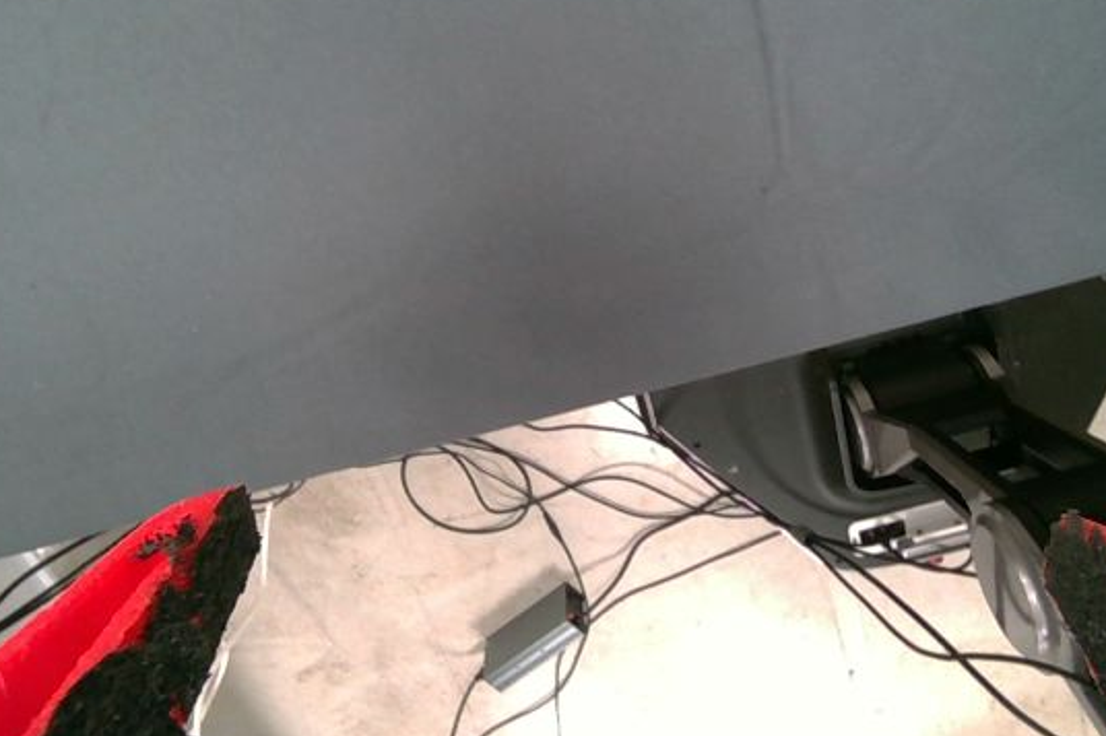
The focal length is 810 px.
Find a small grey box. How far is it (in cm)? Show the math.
Pixel: (549, 625)
Opposite edges: (517, 615), (548, 659)
Apparent span = √((548 − 517)² + (659 − 615)²) = 54 px
Physical span ≈ 11.0 cm
Depth = focal length × physical span ÷ apparent span = 810 × 11.0 ÷ 54 = 165.0 cm
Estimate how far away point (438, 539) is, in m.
1.595
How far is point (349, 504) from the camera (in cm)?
156.0
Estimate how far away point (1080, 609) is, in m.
0.093
